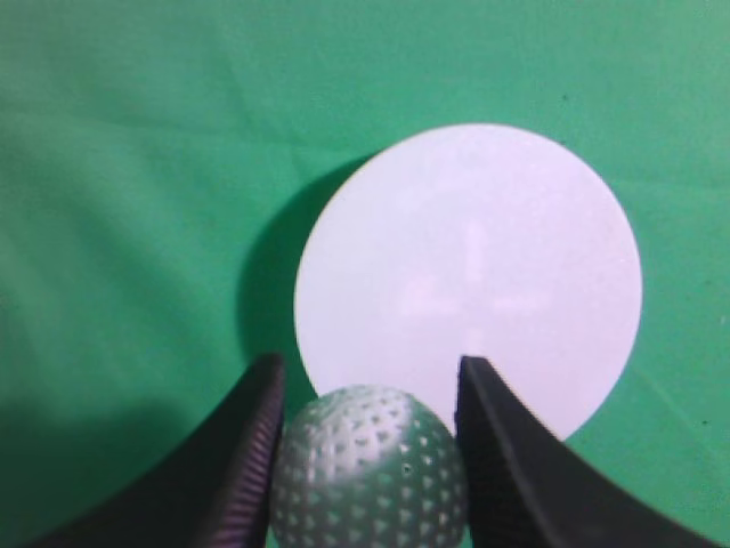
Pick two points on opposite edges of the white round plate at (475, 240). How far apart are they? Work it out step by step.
True size: about 12.5 cm
Edges: (312, 231), (637, 323)
Apparent size = sqrt((637 - 312)^2 + (323 - 231)^2) = 338 px
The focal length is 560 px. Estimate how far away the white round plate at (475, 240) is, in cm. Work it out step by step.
Depth = focal length * true size / apparent size = 560 * 12.5 / 338 = 20.7 cm
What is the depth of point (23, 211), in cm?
21.8
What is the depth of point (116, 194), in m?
0.22
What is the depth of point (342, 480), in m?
0.10
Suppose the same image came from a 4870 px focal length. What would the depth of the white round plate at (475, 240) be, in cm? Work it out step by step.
Depth = focal length * true size / apparent size = 4870 * 12.5 / 338 = 180.1 cm
